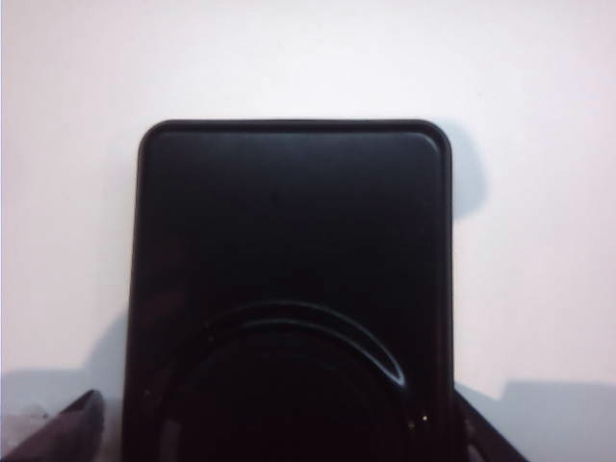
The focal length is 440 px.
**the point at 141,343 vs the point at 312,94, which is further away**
The point at 312,94.

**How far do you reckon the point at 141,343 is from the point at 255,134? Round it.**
2 in.

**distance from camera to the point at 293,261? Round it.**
3 in.

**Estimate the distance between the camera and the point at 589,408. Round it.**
4 in.

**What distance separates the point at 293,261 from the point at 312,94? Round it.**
2 in.

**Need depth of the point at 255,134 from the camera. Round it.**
4 in.

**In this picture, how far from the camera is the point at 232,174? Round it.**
4 in.

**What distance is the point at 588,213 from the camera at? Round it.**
4 in.

